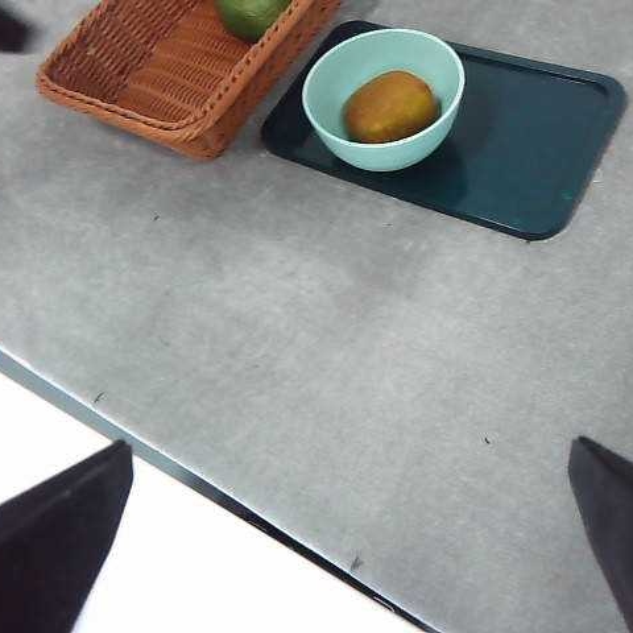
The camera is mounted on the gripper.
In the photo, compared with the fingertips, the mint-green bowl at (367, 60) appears higher.
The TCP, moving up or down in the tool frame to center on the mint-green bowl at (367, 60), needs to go 3.5 inches up.
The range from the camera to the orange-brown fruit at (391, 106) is 17.6 inches.
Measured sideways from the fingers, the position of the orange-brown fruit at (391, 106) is 1.2 inches to the right.
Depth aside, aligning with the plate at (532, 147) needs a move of 5.5 inches to the right and 1.0 inches up.
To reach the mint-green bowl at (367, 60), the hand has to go right.
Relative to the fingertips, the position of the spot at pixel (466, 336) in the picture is higher.
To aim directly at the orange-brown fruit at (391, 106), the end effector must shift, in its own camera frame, up.
